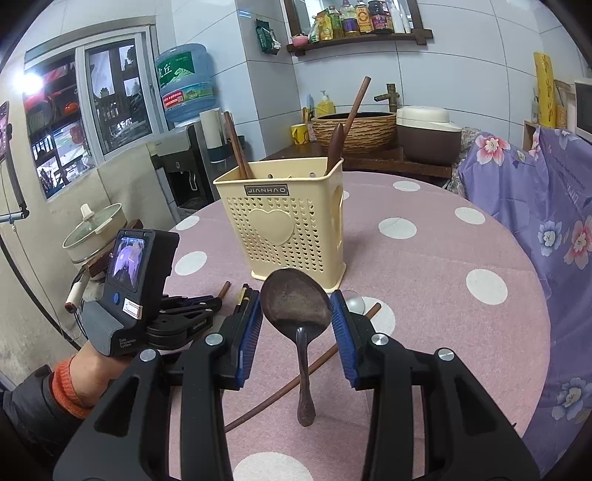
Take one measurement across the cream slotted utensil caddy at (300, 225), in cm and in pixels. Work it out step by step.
True size ≈ 13.3 cm
Edge pixels: (233, 227), (342, 224)
Size in pixels = √((342 − 233)² + (227 − 224)²) = 109 px
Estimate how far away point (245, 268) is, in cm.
35.7
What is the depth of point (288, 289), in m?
0.111
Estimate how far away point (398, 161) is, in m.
0.681
